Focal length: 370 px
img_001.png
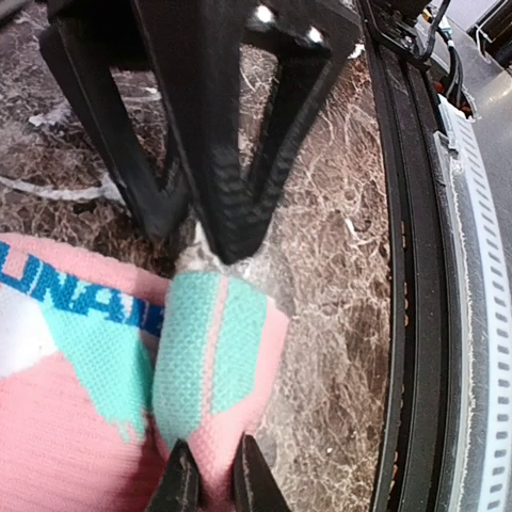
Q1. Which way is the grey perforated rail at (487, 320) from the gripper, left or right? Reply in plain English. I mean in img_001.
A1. Hmm, right.

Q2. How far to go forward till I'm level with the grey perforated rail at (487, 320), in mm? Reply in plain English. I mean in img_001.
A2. 85 mm forward.

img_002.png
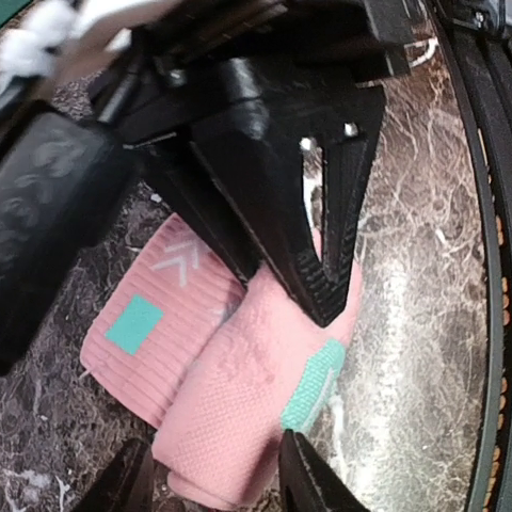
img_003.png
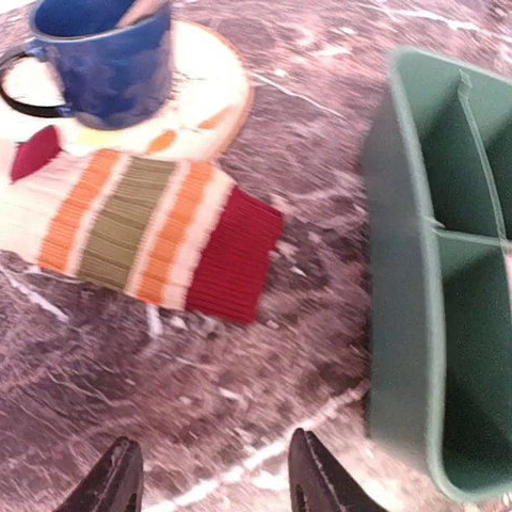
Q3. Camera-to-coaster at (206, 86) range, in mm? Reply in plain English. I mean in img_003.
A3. 249 mm, roughly.

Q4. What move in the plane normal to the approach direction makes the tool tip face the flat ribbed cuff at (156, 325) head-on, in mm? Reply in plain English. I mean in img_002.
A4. Go 22 mm to the left and 4 mm up.

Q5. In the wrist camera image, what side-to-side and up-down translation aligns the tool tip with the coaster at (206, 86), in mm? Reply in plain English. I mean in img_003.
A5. 3 mm to the left and 98 mm up should do it.

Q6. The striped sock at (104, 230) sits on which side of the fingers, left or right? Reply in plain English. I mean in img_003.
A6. Left, I think.

